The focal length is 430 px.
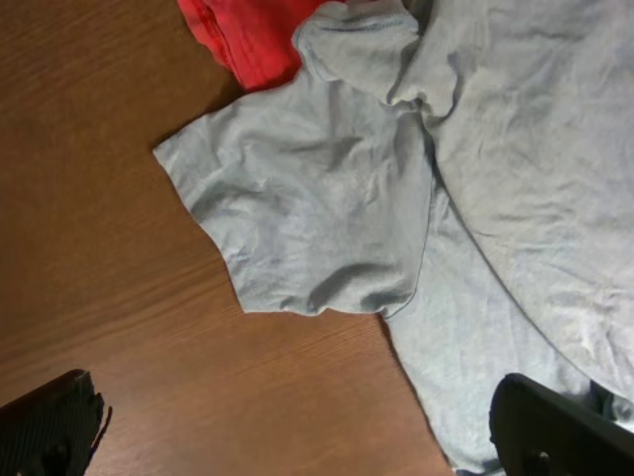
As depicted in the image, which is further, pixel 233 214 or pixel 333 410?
pixel 333 410

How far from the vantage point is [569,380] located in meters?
0.358

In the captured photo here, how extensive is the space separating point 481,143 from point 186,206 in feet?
0.664

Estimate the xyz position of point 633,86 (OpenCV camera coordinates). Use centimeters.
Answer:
(21.0, -10.1, 29.4)

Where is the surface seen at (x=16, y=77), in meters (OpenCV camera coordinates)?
(-0.199, -0.106, 0.271)

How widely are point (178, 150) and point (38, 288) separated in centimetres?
15.4

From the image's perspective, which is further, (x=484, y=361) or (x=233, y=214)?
(x=484, y=361)

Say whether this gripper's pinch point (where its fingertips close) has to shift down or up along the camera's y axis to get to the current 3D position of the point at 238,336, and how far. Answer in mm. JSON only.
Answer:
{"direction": "down", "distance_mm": 43}

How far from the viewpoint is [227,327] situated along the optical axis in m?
0.332

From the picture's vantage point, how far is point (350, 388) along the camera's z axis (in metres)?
0.356

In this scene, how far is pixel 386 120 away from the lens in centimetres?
28.1

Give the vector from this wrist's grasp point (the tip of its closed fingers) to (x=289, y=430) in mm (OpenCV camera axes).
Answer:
(-18, 129, 269)

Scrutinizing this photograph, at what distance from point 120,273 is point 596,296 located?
361 mm

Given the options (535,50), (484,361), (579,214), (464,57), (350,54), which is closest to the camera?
(350,54)

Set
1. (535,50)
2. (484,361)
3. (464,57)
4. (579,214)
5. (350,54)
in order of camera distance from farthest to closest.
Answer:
(484,361) → (579,214) → (535,50) → (464,57) → (350,54)

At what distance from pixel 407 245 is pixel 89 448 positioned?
0.247m

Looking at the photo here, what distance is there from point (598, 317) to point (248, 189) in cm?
28.7

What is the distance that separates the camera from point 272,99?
276 millimetres

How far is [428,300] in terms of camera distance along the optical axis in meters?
0.326

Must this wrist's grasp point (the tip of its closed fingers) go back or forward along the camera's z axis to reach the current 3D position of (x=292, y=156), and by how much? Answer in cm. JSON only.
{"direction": "forward", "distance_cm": 19.5}

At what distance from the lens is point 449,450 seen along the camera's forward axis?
37.5cm

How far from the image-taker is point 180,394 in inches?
13.62

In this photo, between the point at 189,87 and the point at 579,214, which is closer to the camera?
the point at 189,87

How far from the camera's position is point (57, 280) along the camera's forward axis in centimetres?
31.1

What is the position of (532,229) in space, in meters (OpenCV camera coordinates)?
(0.153, -0.006, 0.312)

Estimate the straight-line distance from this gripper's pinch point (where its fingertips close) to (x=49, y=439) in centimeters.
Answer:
4.8

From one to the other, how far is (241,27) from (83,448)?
0.820 feet
